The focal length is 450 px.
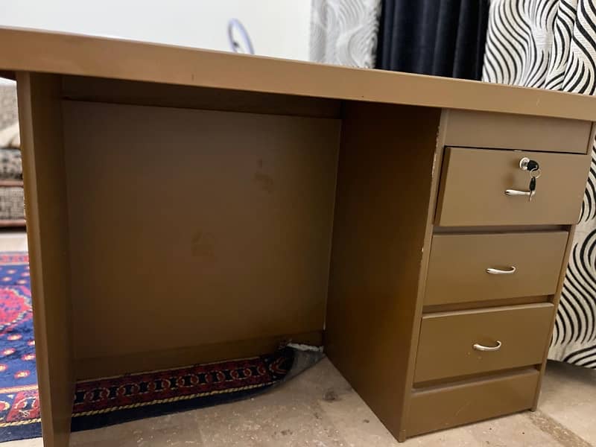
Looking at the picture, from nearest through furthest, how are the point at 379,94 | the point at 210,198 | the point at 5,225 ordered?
the point at 379,94
the point at 210,198
the point at 5,225

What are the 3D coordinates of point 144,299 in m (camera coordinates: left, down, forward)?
(0.37, 0.18, 1.09)

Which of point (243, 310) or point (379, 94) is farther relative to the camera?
point (243, 310)

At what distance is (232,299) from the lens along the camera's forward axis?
1.17 meters

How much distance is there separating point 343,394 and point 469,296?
1.30 ft

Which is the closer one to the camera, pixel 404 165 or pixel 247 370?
pixel 404 165

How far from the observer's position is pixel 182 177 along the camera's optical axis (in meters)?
1.05

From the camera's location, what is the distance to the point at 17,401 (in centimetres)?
97

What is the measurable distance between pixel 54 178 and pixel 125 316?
42 centimetres

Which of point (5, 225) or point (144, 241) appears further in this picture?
point (5, 225)

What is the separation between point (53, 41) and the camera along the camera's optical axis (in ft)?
1.69

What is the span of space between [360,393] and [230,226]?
0.51 metres

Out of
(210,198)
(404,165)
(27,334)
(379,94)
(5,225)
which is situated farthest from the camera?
(5,225)

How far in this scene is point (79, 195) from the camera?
979mm

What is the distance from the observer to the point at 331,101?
3.77ft

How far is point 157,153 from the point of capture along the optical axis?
102 cm

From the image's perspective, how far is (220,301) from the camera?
1.16 metres

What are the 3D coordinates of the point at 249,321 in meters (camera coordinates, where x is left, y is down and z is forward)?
(0.13, 0.26, 1.20)

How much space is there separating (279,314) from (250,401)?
0.84ft

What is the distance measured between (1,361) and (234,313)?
0.58m

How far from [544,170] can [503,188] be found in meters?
0.10

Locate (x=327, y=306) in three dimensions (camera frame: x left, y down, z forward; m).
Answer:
(-0.08, 0.23, 1.27)

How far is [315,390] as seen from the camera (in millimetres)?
1098
